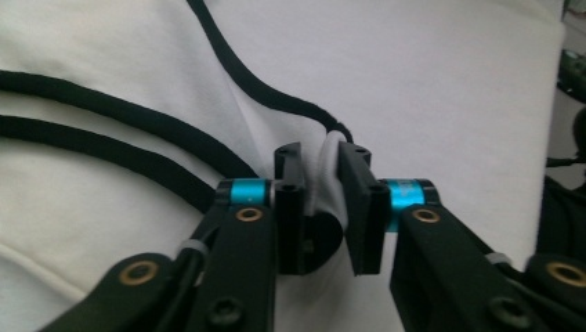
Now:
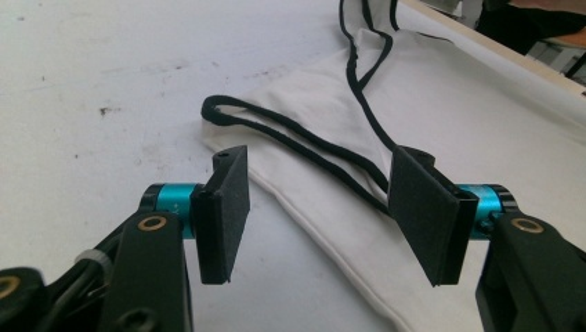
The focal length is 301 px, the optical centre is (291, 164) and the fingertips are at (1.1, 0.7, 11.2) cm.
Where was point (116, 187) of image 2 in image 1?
out of view
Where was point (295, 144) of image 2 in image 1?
[64, 135]
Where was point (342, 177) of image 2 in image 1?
[166, 183]
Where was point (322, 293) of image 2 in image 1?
out of view
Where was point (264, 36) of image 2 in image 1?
out of view
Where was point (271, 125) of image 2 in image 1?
[3, 105]
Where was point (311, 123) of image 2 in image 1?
[100, 73]
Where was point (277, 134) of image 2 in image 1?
[19, 127]
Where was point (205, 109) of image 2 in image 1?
out of view
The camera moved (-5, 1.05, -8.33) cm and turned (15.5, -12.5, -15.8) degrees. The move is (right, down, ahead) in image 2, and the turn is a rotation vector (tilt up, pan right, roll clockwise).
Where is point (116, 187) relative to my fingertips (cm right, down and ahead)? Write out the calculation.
In image 1: out of view, so can't triangulate
Depth by eye ≈ 16.6 cm
Right of the camera ≈ -9.8 cm
Down from the camera ≈ 1.3 cm
From the fingertips = (right, down, depth) − fingertips = (-9.8, 1.3, 16.6) − (1.1, 0.7, 11.2) = (-10.9, 0.6, 5.4) cm
Between the fingers? no
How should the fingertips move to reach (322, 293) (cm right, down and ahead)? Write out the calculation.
In image 1: out of view, so can't triangulate
Depth by eye ≈ 14.7 cm
Right of the camera = (x − centre x) × depth ÷ focal length = (322 − 291) × 14.7 ÷ 301 = 1.5 cm
Down from the camera = (y − centre y) × depth ÷ focal length = (293 − 164) × 14.7 ÷ 301 = 6.3 cm
From the fingertips = (right, down, depth) − fingertips = (1.5, 6.3, 14.7) − (1.1, 0.7, 11.2) = (0.4, 5.6, 3.5) cm
Between the fingers? no
